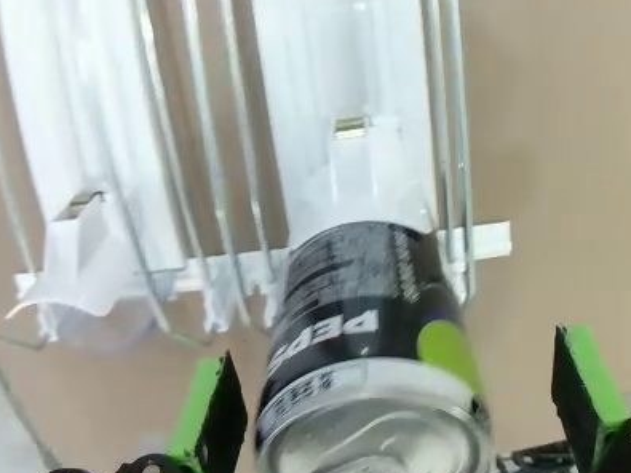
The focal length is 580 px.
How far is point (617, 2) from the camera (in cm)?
22.7
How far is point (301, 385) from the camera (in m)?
0.12
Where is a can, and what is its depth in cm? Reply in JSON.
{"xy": [374, 438], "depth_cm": 11.6}
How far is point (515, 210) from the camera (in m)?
0.26
